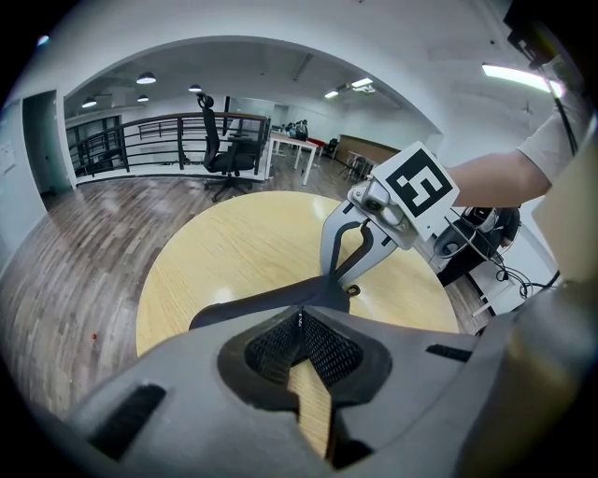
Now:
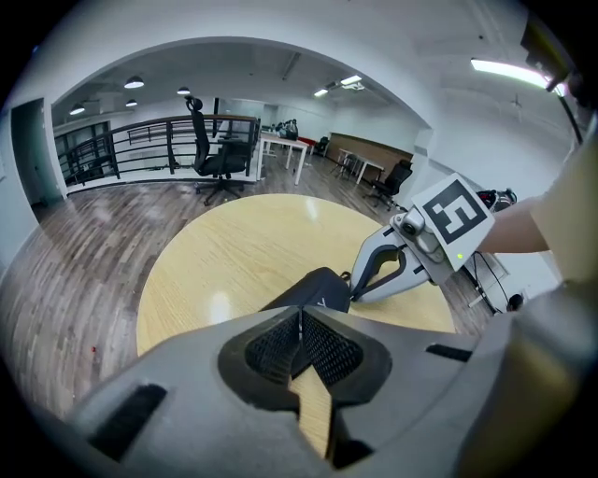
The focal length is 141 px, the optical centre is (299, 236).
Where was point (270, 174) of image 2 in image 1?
[278, 173]
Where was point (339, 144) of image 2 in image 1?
[349, 146]
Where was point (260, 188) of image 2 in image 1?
[268, 186]
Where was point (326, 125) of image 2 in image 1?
[336, 127]
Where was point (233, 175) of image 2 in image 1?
[241, 172]
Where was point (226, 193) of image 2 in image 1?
[234, 190]
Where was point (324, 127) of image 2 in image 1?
[334, 129]
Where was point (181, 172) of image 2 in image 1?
[191, 168]
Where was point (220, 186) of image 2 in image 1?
[229, 183]
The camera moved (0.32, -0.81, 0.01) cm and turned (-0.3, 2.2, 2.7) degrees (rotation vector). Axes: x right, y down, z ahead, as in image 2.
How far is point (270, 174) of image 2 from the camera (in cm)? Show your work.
Match in image 1: (278, 173)
Lens distortion: small
Corrected for the turn = (278, 173) rotated by (0.3, -2.2, -2.7) degrees = (269, 173)
Disparity in x = 269 - 270 = -1 px, too small to triangulate
Estimated depth ≈ 274.7 cm
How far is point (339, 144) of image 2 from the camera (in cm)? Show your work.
Match in image 1: (349, 146)
Lens distortion: too large to triangulate
Estimated depth ≈ 523.6 cm
